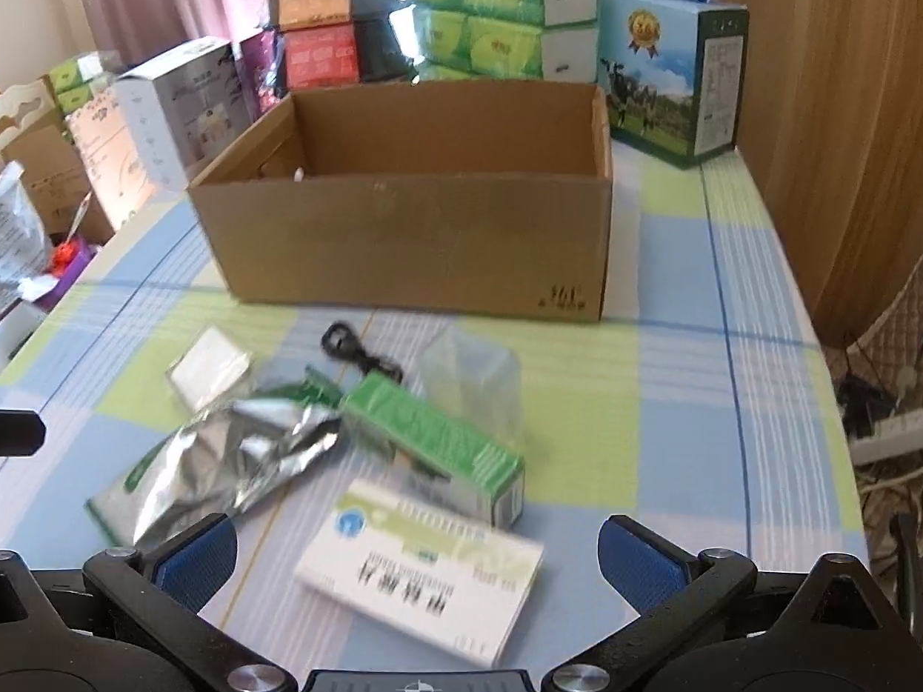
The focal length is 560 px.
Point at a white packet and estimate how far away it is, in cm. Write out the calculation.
Pixel: (209, 367)
Endpoints: (182, 400), (233, 342)
Apparent size = sqrt((233 - 182)^2 + (400 - 342)^2) = 77 px
Physical size: about 5.9 cm
Distance = focal length * physical size / apparent size = 560 * 5.9 / 77 = 42.9 cm
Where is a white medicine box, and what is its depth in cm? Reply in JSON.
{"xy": [420, 585], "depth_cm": 27.8}
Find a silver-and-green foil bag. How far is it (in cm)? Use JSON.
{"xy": [220, 459], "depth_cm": 34.1}
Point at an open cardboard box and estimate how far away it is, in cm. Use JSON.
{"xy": [420, 237], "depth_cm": 40.3}
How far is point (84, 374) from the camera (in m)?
0.473
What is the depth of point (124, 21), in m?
1.483
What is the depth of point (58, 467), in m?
0.395
